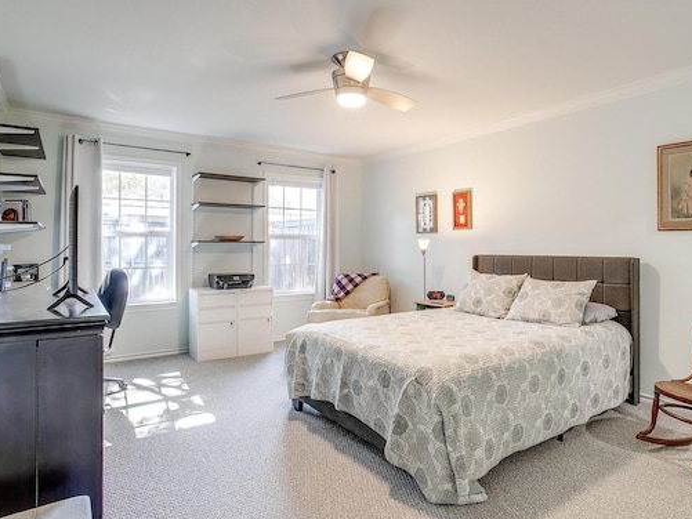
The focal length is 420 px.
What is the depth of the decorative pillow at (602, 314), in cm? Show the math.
Edge pixels: (584, 313), (617, 313)
Physical span ≈ 25.9 cm
Span in pixels = 617 - 584 = 33 px
Distance from the camera = focal length * physical span / span in pixels = 420 * 25.9 / 33 = 329.6 cm
